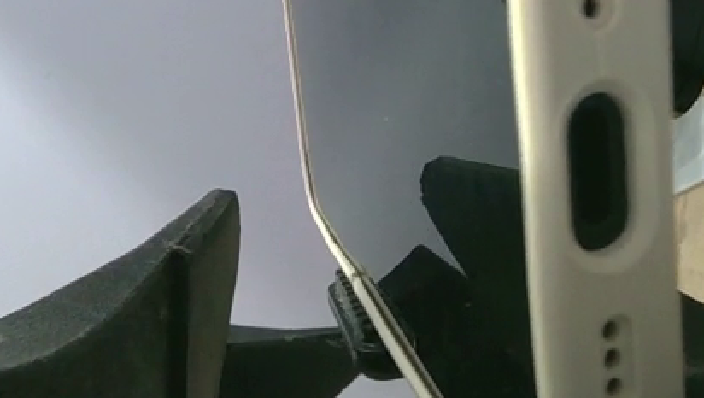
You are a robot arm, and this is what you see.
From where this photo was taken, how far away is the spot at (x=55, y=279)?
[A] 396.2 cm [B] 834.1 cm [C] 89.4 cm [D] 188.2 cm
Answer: C
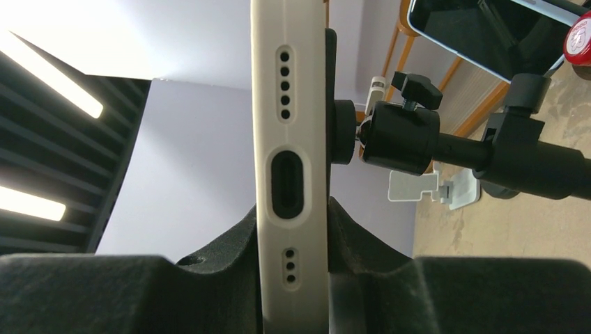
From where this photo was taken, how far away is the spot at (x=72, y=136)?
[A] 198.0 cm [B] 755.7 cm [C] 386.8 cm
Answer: A
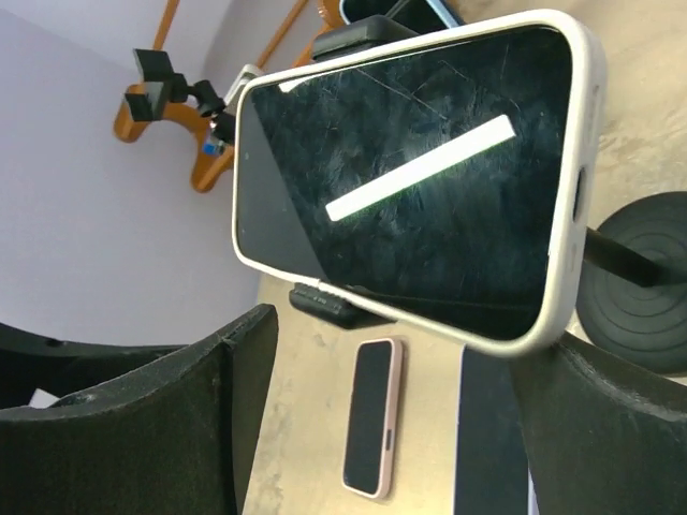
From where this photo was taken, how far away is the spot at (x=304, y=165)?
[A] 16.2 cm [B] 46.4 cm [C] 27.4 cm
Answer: A
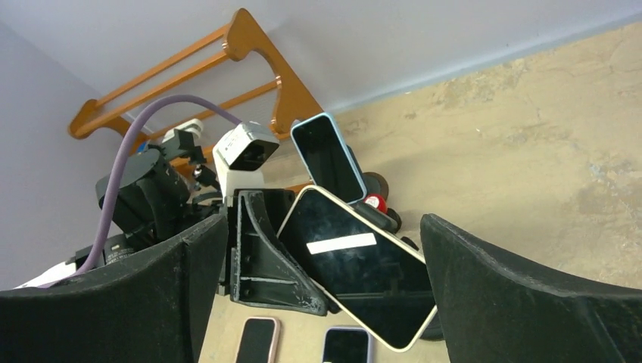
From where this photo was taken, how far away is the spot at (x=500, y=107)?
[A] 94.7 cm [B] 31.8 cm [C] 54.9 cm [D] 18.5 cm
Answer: C
